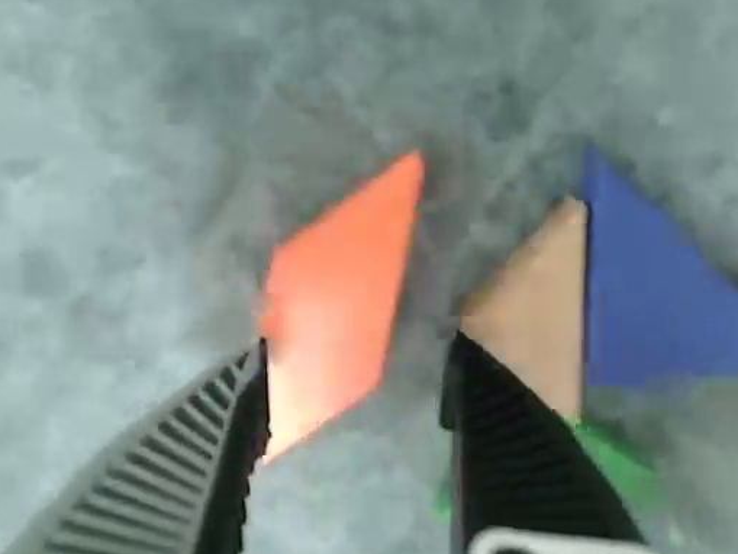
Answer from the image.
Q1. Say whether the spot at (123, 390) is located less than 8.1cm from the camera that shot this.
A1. no

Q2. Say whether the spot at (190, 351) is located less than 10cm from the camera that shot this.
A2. no

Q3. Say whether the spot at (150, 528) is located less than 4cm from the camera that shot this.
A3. no

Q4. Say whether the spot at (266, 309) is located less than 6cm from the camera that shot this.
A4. no

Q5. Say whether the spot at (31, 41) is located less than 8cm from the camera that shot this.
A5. no

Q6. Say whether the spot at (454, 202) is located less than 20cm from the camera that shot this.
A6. yes

